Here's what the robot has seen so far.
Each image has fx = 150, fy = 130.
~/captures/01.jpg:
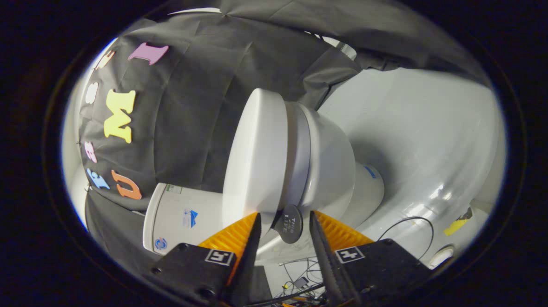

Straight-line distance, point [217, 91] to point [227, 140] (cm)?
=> 40.8
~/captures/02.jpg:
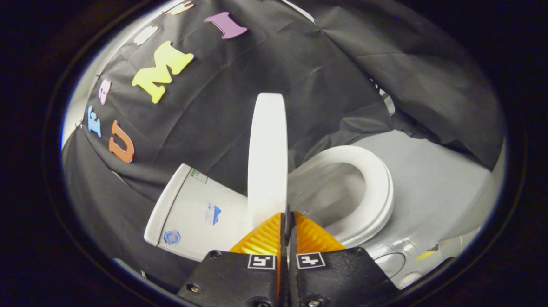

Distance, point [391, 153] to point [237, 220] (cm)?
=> 90.9
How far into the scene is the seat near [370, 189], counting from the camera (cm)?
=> 28.3
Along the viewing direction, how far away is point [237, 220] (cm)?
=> 47.6
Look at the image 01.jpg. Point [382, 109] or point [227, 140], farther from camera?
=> point [227, 140]
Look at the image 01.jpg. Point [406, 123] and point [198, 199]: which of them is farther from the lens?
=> point [198, 199]
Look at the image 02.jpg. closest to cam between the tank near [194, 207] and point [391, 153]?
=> tank near [194, 207]
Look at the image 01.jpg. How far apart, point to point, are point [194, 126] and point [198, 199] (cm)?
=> 59.8
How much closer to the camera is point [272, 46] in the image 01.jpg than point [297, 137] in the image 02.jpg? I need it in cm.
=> 42.4
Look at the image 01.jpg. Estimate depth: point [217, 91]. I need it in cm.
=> 83.3
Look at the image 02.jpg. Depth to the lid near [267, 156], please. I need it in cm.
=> 14.3
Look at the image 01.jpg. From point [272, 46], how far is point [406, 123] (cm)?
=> 86.1
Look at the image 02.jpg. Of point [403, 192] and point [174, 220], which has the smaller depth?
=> point [174, 220]
